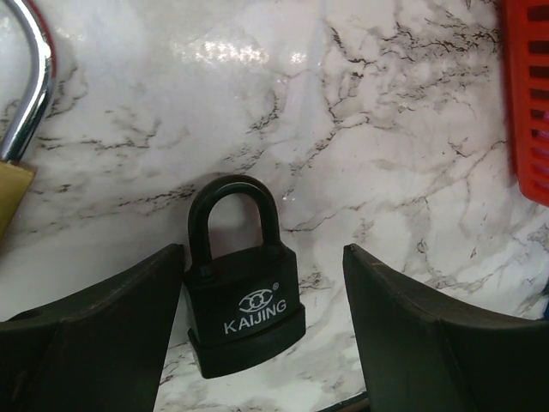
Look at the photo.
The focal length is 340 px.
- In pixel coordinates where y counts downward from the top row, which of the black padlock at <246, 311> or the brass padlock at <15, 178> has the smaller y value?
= the brass padlock
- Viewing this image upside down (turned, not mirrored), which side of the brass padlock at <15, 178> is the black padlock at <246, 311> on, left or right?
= left
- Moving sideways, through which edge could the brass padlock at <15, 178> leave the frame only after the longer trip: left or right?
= right
